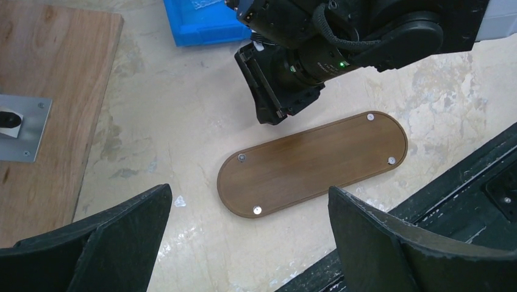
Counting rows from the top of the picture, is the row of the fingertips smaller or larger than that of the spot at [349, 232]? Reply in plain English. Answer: The row number is smaller for the fingertips.
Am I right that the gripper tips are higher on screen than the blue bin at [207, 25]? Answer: No.
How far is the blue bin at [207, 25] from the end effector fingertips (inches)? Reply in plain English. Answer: The distance separating the blue bin at [207, 25] from the fingertips is 14 in.
